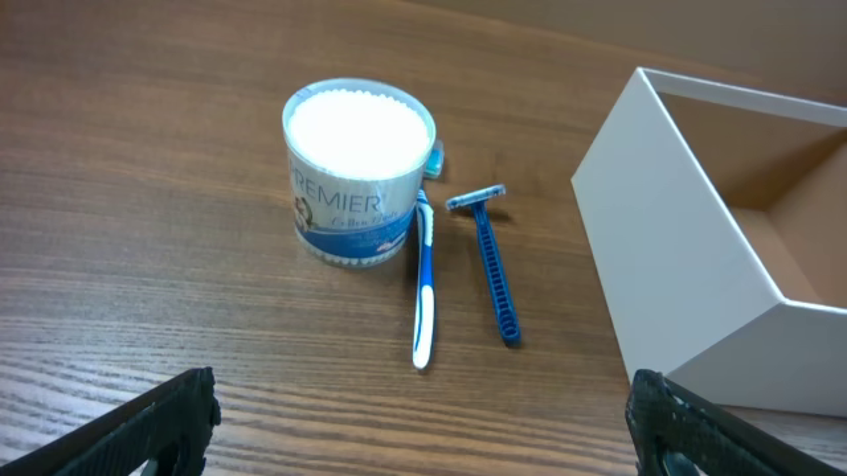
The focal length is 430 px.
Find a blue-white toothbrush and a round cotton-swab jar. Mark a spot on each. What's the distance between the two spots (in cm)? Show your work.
Blue-white toothbrush: pixel (425, 308), depth ≈ 23.8 cm
Round cotton-swab jar: pixel (357, 126), depth ≈ 22.4 cm
Gap across the image ≈ 10.3 cm
Depth gap = 23.8 - 22.4 = 1.4 cm
Total distance = √(gap across the image² + depth gap²) = √(10.3² + 1.4²) = 10.4 cm
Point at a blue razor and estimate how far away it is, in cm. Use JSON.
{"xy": [474, 198], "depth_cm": 29.8}
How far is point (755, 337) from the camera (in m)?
0.183
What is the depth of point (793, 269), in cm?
33.8
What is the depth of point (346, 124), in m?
0.222
